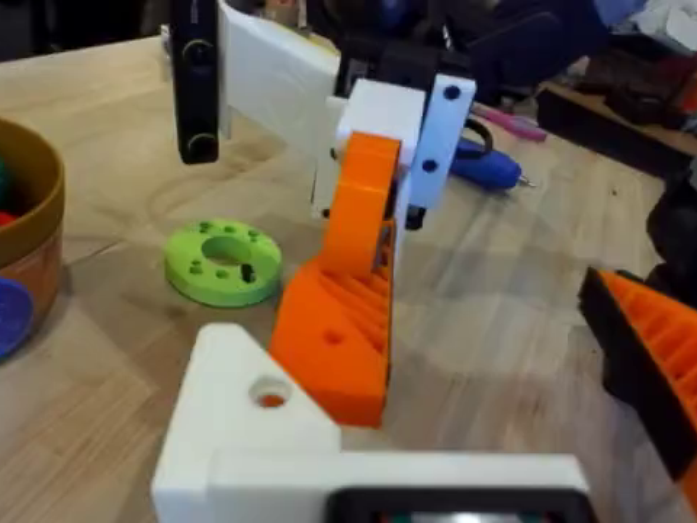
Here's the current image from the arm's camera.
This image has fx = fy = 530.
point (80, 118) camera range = 539mm
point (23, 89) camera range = 556mm
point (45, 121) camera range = 518mm
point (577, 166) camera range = 829mm
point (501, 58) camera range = 340mm
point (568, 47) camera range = 327mm
